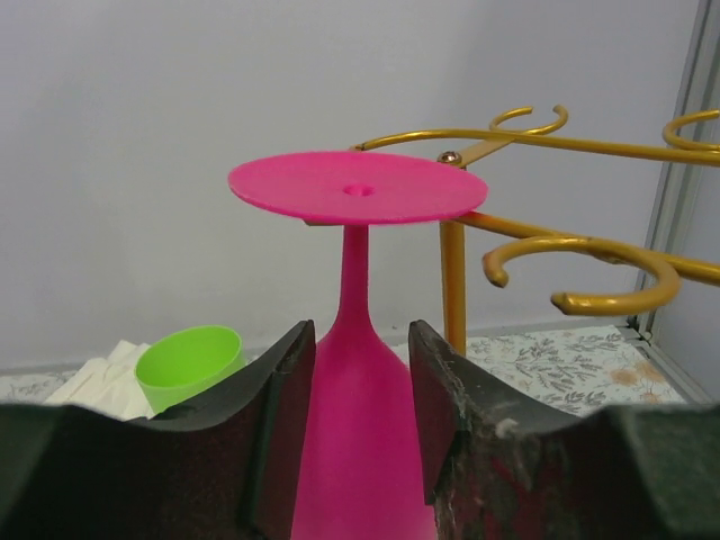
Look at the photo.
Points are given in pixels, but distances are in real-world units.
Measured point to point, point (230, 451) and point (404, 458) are ten centimetres apart.
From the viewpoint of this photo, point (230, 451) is six centimetres away.
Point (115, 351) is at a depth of fifty-six centimetres.
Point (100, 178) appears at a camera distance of fifty-four centimetres.
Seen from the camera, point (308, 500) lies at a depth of fifteen centimetres.
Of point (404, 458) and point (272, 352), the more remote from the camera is point (404, 458).
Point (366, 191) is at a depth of twelve centimetres.
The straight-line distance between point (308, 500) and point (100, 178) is fifty-three centimetres.
